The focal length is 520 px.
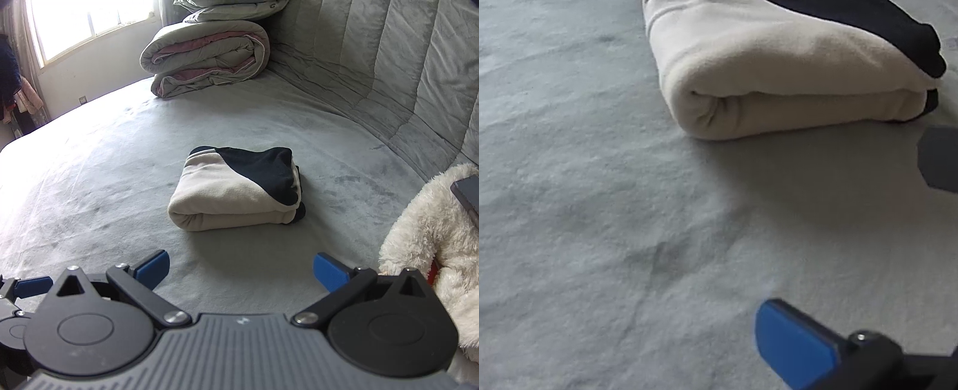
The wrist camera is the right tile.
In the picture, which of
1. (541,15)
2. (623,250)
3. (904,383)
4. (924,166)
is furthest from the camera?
(541,15)

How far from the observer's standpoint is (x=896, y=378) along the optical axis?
93 millimetres

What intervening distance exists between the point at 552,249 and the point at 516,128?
0.312 ft

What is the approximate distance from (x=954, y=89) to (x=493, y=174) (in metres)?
0.36

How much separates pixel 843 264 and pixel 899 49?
0.438 feet

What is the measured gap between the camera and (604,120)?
0.33 metres

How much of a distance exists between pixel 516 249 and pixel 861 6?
0.923ft

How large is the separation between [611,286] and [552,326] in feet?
0.12

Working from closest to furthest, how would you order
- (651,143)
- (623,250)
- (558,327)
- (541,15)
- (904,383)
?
(904,383) → (558,327) → (623,250) → (651,143) → (541,15)

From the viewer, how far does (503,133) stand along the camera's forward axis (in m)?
0.32

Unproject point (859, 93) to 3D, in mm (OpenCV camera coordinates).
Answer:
(92, -62, 316)

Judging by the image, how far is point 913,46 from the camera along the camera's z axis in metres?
0.30

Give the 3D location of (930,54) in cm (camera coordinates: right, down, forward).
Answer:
(13.9, -8.5, 30.1)

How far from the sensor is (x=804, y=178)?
32.4cm

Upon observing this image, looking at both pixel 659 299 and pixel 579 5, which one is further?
pixel 579 5

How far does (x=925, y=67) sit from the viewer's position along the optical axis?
30.1cm

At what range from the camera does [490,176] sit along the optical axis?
29.7 centimetres

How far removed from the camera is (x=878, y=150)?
0.34 meters

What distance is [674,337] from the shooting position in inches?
10.09

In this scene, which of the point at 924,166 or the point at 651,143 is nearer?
the point at 924,166

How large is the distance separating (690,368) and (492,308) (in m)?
0.11

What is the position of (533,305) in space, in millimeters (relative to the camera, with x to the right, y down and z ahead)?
(-95, 59, 255)

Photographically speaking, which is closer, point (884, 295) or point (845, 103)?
point (884, 295)
